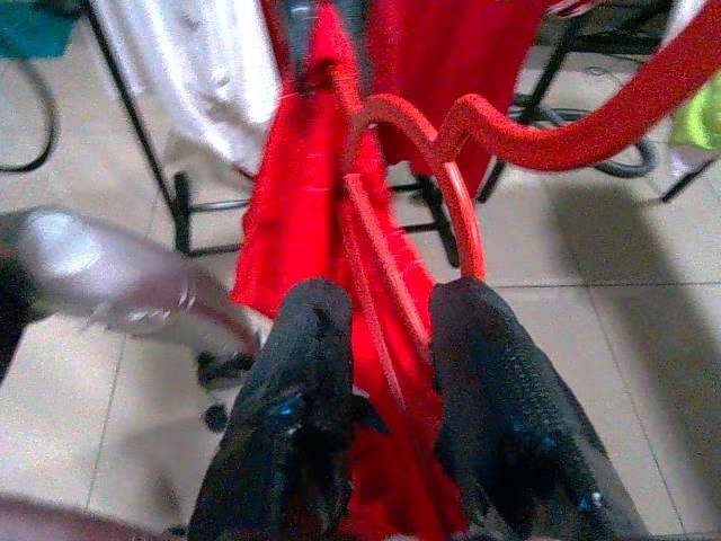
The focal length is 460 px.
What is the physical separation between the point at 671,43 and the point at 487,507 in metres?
0.068

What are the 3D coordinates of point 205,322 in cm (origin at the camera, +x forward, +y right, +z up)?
(51.4, -17.8, -6.6)

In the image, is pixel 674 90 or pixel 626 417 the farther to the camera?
pixel 626 417

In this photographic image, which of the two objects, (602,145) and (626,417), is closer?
(602,145)

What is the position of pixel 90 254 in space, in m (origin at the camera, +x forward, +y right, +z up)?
(0.389, -0.236, 0.010)

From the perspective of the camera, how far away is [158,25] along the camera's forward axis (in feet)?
2.267

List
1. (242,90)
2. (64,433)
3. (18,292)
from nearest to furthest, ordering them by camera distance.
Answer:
(18,292)
(242,90)
(64,433)

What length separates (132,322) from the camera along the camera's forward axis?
0.437 meters

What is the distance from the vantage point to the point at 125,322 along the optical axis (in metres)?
0.433

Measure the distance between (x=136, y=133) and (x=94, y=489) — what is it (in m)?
0.662

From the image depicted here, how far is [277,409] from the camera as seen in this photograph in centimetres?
6.1

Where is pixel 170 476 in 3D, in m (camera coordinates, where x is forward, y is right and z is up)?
(0.826, -0.353, -0.392)

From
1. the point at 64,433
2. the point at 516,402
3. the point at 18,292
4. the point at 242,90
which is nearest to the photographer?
the point at 516,402

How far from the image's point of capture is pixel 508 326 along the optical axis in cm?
7.3

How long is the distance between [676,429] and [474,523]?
3.621 ft

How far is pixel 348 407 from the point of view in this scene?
67 mm

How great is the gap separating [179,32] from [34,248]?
479 millimetres

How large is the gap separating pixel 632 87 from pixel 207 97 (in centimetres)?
78.0

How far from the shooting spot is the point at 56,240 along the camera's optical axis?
0.374 metres

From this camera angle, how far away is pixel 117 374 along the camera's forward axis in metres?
0.927

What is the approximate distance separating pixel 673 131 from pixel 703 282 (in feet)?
2.421

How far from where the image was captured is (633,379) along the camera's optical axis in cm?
95.6

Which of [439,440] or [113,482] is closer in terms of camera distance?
[439,440]
